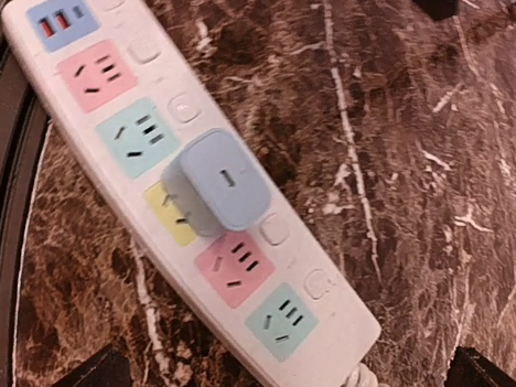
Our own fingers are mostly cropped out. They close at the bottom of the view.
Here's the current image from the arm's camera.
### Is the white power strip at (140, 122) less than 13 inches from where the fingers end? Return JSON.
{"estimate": true}

